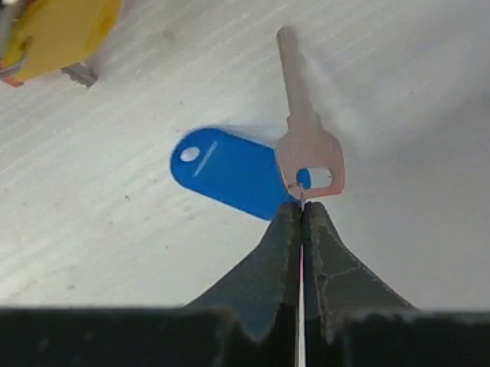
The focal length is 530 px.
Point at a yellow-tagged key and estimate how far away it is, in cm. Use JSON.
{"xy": [66, 26], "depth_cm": 12.4}
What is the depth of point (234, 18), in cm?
16.4
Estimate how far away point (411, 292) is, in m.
0.20
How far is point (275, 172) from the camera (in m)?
0.18
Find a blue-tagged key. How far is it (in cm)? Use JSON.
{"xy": [217, 164], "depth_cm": 17.3}
